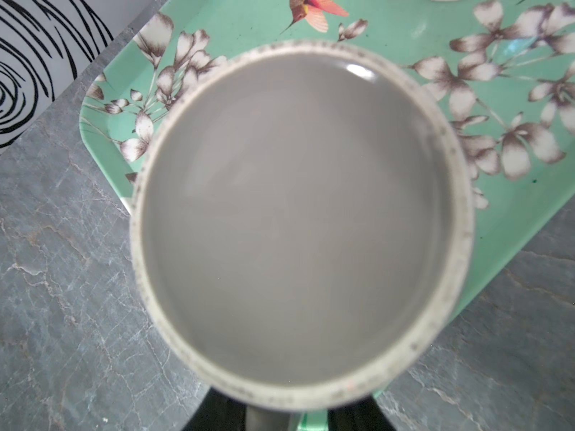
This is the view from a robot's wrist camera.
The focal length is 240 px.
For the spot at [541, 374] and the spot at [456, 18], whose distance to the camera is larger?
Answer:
The spot at [456, 18]
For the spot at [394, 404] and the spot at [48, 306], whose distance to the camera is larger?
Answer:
The spot at [48, 306]
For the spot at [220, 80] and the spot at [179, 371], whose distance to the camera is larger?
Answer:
The spot at [179, 371]
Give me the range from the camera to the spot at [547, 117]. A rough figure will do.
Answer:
Approximately 6 inches
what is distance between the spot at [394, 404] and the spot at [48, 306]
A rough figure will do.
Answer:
Approximately 11 inches
